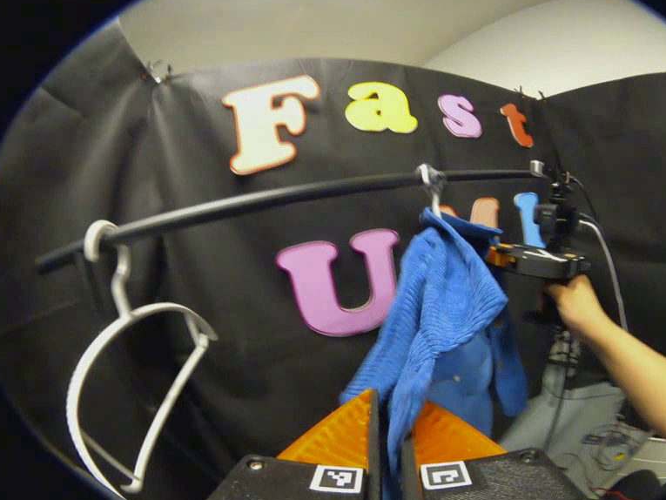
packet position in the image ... Not visible
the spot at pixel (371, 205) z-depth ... 711 mm
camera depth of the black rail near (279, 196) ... 226 mm
